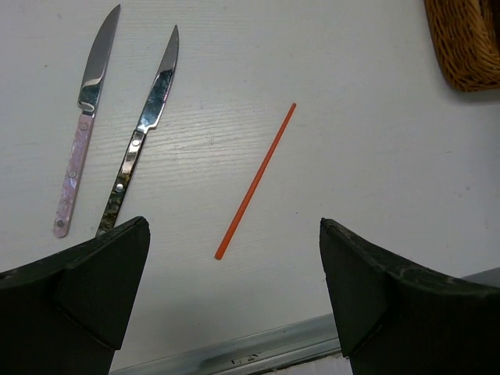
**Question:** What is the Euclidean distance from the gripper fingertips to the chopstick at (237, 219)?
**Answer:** 166 mm

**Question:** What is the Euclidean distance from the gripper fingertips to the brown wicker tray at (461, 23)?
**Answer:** 390 mm

